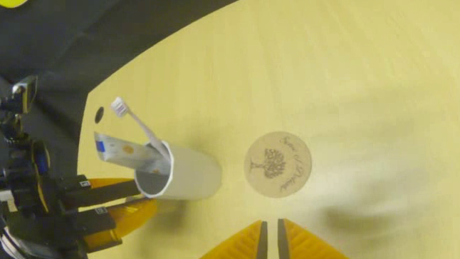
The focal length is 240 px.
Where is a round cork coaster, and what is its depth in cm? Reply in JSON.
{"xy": [278, 158], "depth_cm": 31.6}
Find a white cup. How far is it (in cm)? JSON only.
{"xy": [189, 183], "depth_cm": 27.7}
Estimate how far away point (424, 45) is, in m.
0.27
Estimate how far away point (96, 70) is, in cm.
64.6
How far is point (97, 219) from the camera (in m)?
0.20
